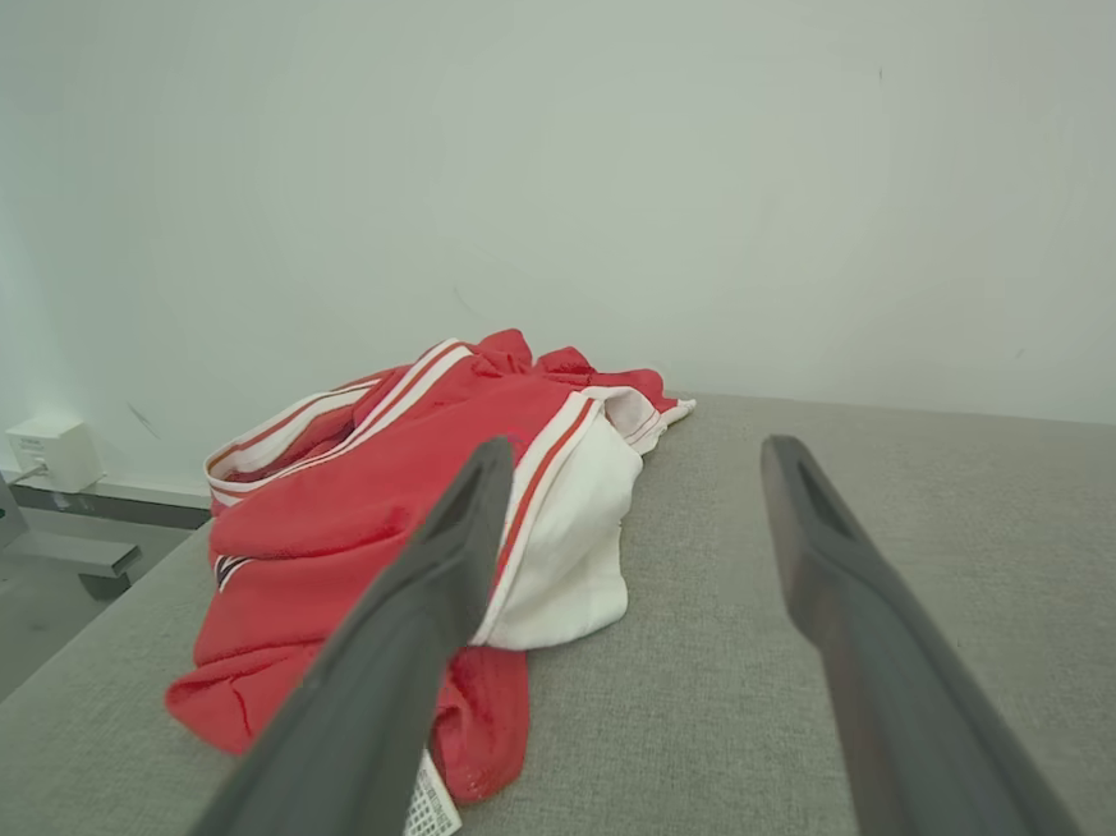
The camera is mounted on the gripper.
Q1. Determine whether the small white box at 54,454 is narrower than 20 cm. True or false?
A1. True.

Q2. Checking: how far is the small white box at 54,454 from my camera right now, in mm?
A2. 781 mm.

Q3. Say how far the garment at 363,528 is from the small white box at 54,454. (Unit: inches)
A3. 33.6 in.

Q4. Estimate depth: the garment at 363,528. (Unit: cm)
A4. 23.2 cm.

